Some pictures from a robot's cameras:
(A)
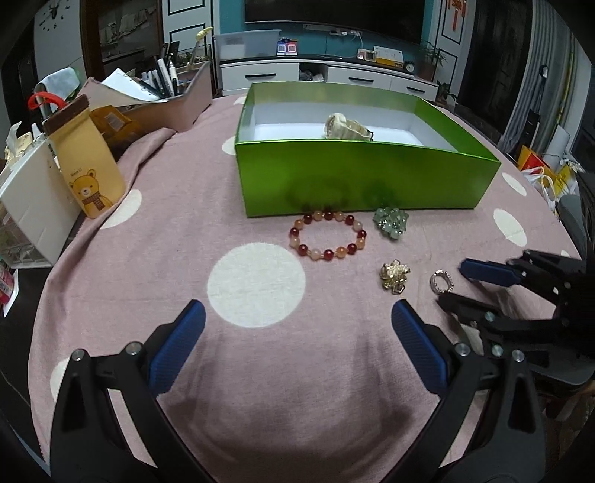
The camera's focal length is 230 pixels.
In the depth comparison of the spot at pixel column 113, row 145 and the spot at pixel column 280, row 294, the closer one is the spot at pixel column 280, row 294.
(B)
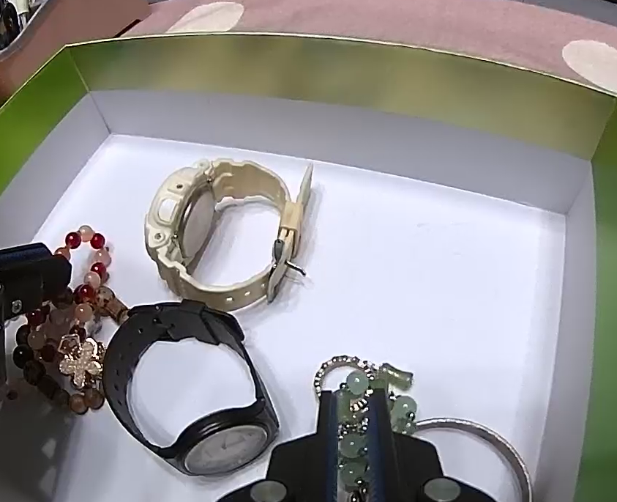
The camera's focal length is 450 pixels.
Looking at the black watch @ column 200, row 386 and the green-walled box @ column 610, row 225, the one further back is the black watch.
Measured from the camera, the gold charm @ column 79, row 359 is 0.166 m away.
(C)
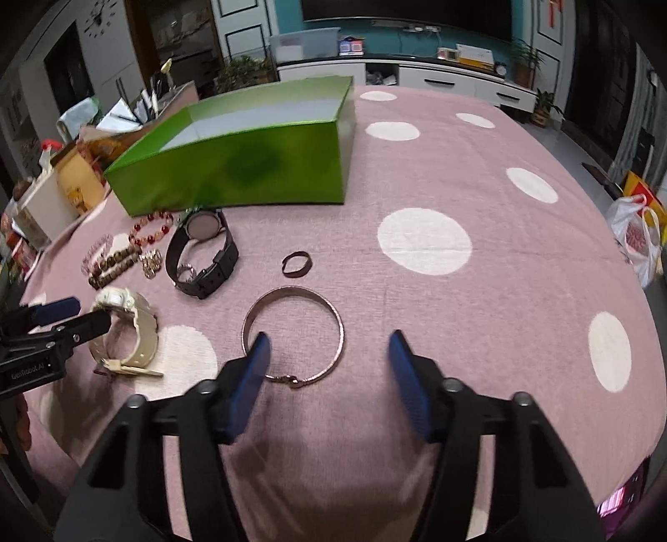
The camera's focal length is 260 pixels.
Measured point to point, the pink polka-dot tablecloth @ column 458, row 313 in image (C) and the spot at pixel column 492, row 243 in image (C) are 0.075 m apart.
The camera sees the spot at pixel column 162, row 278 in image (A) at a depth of 0.157 m.
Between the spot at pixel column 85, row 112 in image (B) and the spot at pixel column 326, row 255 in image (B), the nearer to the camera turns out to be the spot at pixel column 326, row 255 in image (B).
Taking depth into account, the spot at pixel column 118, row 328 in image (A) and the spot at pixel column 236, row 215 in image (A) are 0.146 m apart.
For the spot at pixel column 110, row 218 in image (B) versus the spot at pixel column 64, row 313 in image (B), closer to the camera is the spot at pixel column 64, row 313 in image (B).
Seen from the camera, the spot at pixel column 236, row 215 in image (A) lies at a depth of 0.203 m.
